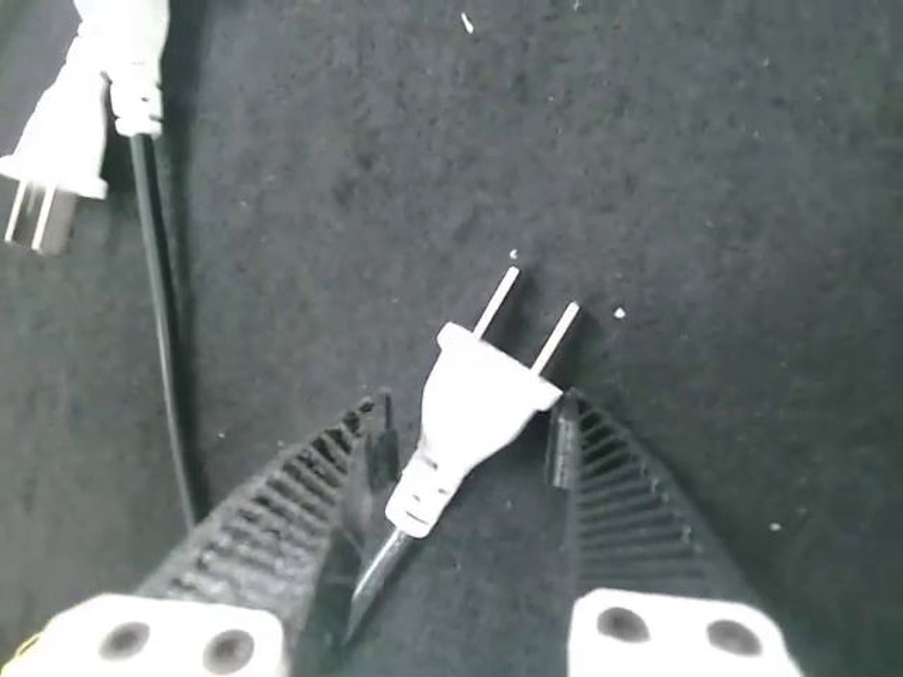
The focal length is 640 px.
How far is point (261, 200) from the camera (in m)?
0.136
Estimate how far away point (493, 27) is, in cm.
12.0
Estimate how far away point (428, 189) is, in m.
0.125
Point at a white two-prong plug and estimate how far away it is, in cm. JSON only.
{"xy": [481, 395], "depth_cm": 11.3}
